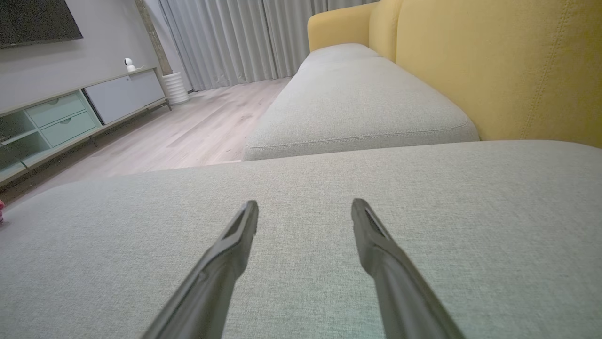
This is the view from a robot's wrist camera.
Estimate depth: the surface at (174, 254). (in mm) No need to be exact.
I'd say 223mm.
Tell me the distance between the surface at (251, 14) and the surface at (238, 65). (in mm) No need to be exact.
I get 681mm.
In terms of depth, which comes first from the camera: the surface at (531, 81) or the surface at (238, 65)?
Looks like the surface at (531, 81).
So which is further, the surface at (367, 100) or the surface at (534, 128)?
It would be the surface at (367, 100).
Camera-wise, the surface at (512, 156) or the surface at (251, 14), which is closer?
The surface at (512, 156) is nearer the lens.
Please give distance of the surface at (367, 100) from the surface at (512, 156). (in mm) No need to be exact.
I'd say 375mm.
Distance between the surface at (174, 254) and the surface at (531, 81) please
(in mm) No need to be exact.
About 602mm.
